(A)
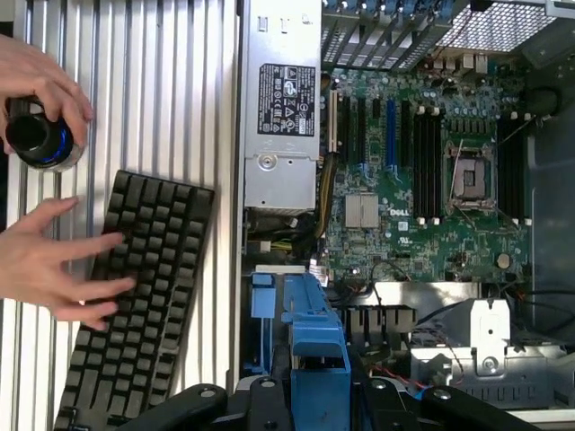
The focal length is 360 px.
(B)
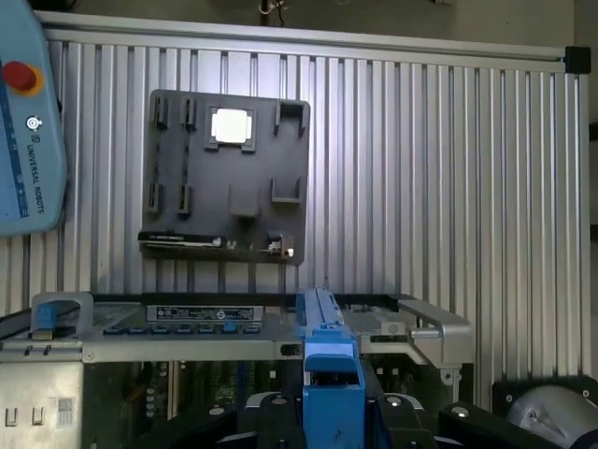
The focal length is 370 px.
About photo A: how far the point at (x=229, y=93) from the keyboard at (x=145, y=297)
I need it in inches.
11.4

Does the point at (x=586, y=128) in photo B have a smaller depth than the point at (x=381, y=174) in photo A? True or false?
False.

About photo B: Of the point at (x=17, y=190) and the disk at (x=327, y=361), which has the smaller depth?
disk at (x=327, y=361)

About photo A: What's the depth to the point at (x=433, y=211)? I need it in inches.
18.8

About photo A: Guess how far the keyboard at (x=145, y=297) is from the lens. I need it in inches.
16.9

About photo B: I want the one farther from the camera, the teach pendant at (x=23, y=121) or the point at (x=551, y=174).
point at (x=551, y=174)

